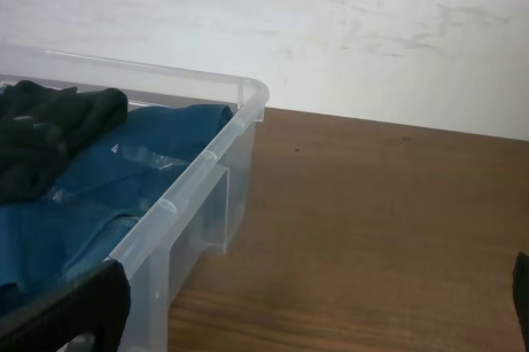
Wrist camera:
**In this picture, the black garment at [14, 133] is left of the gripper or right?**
left

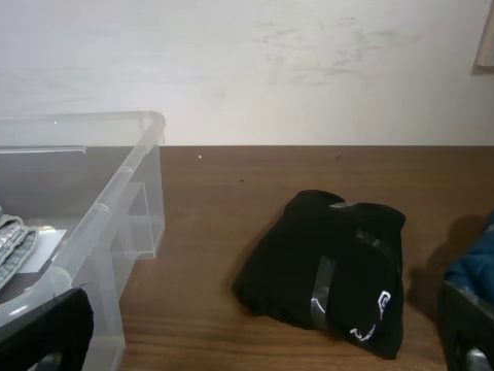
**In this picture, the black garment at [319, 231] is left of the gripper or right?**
right

